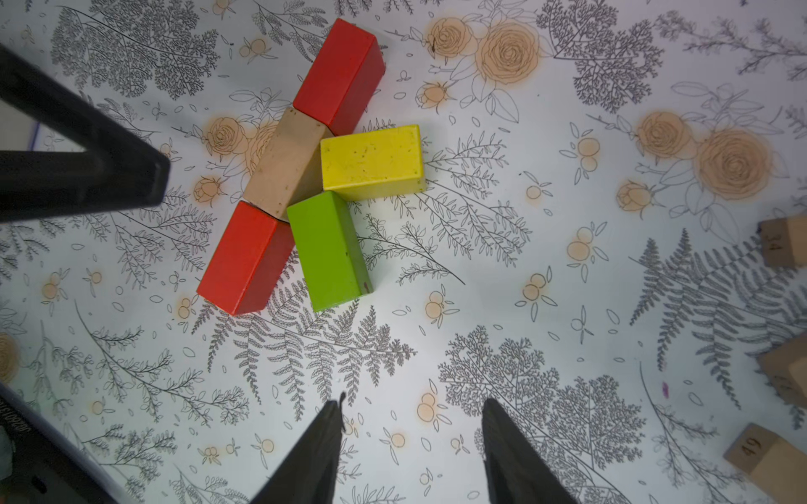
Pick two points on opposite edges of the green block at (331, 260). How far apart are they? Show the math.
Actual span ≈ 6.1 cm
Opposite edges: (312, 197), (344, 302)
Apparent span = √((344 - 312)² + (302 - 197)²) = 110 px
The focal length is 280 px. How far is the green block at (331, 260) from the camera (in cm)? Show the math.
Distance from the camera = focal length × actual span / apparent span = 280 × 6.1 / 110 = 15.5 cm
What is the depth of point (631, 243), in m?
0.171
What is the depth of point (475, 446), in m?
0.174
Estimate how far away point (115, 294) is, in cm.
21.3
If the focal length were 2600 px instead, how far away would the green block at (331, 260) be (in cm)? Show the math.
Distance from the camera = focal length × actual span / apparent span = 2600 × 6.1 / 110 = 144.2 cm
